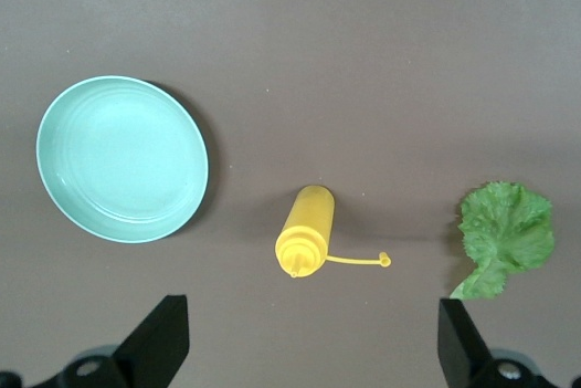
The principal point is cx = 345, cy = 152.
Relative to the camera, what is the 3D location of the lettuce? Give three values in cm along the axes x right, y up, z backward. (19.4, -9.1, -51.5)
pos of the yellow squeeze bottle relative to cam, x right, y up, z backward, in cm (-3.6, -7.6, -37.4)
